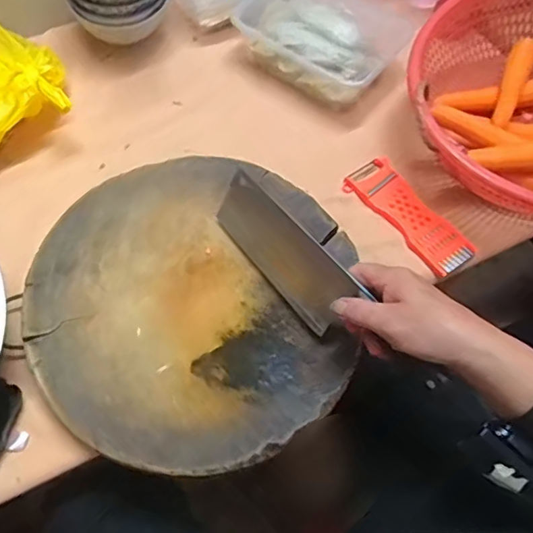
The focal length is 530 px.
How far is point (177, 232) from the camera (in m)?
0.571
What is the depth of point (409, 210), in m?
0.650
